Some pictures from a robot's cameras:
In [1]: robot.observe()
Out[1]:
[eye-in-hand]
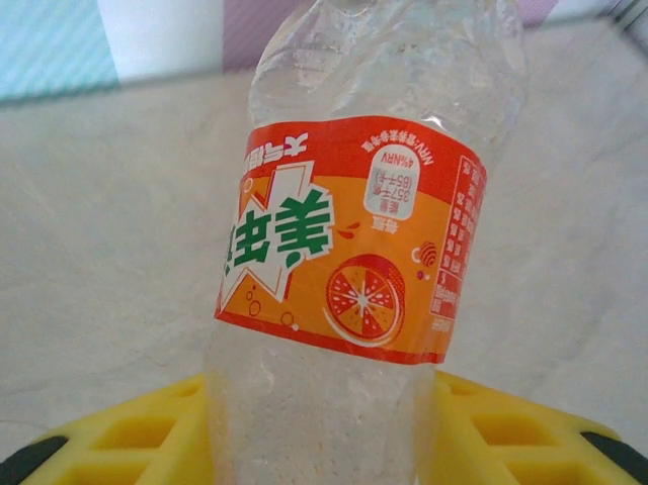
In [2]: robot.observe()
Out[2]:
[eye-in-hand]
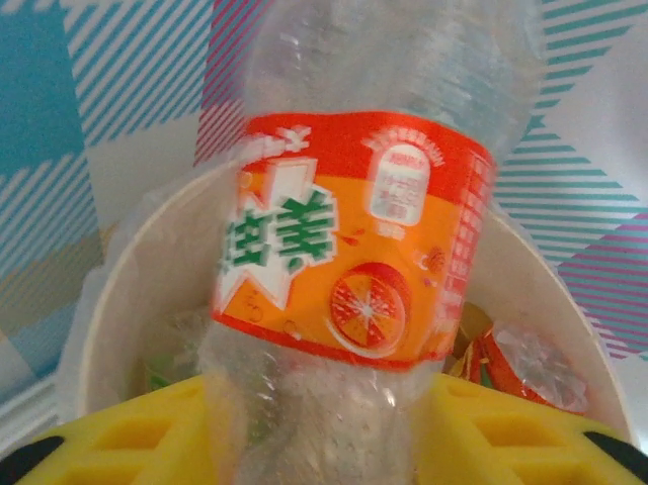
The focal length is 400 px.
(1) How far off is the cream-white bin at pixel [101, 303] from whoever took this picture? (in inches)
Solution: 5.8 in
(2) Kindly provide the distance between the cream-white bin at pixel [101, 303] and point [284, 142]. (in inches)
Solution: 4.4 in
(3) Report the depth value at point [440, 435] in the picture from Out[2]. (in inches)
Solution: 2.9 in
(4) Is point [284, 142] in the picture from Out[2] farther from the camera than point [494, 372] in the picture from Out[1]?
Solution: No
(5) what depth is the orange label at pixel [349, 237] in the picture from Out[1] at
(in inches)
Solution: 2.7 in
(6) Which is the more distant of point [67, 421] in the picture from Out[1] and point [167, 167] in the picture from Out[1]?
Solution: Point [167, 167] in the picture from Out[1]
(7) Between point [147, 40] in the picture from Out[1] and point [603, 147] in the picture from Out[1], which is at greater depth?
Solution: Point [603, 147] in the picture from Out[1]
